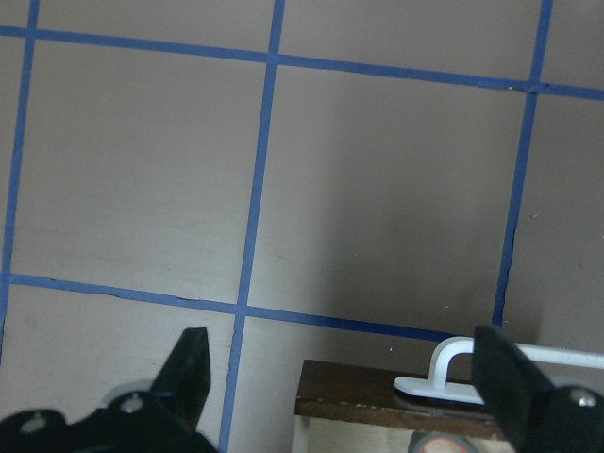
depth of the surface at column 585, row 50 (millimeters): 403
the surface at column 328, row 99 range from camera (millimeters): 416
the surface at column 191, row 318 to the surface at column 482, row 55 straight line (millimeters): 370
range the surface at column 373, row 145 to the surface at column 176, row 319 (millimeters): 251
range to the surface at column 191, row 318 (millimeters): 427
